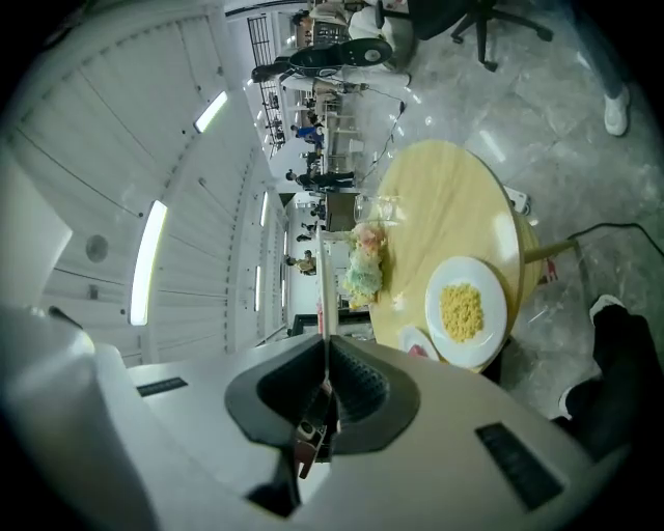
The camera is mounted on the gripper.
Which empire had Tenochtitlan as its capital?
The Aztec Empire.
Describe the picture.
A sideways fisheye view past a gripper's dark jaws shows a round table with a white plate of small yellow pieces and a pastel bouquet-like bundle, in a busy room with people, a office chair and bright ceiling lights.
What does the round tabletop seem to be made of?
It seems to be made of light-coloured wood or a wood-look laminate.
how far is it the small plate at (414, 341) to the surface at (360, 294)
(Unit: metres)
0.27
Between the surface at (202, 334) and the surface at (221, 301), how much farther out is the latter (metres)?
0.66
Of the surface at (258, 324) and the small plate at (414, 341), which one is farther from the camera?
surface at (258, 324)
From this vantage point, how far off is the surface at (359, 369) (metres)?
0.07
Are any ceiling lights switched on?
Yes, several are on.
